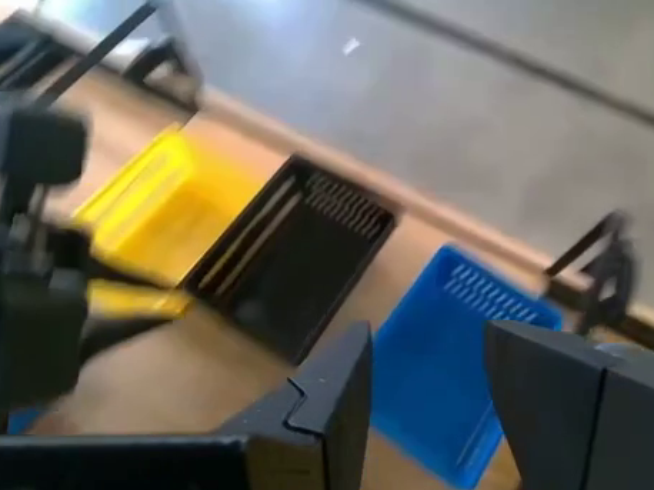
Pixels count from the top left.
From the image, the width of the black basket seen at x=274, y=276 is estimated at thirteen centimetres.
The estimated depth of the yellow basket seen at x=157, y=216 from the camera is forty-eight centimetres.
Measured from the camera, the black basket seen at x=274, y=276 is forty-five centimetres away.
